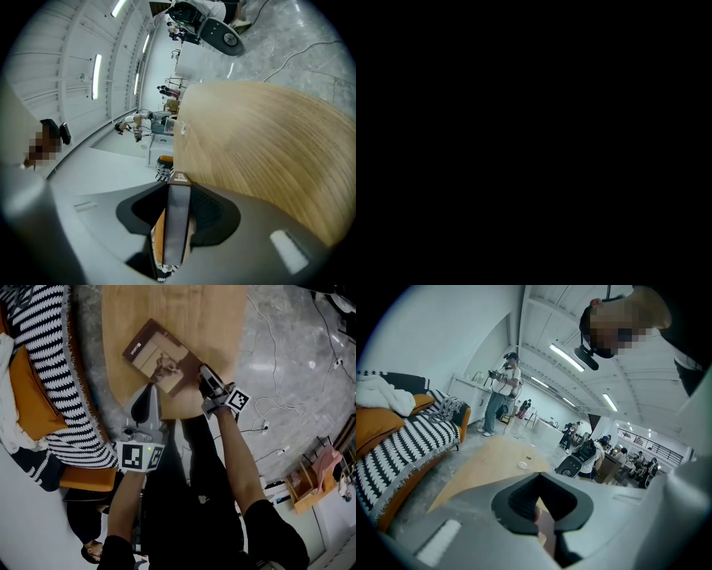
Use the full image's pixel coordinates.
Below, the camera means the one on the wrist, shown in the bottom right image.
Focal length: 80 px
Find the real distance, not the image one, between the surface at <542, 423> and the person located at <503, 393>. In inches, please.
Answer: Estimated: 86.5 inches.
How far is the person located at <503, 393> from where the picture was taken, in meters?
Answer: About 1.232 meters from the camera.
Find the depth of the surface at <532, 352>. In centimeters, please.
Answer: 234.4 centimeters or so.
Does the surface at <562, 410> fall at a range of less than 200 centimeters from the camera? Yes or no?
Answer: no
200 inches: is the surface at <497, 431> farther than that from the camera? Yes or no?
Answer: no
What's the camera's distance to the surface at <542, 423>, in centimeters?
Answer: That's 329.9 centimeters.
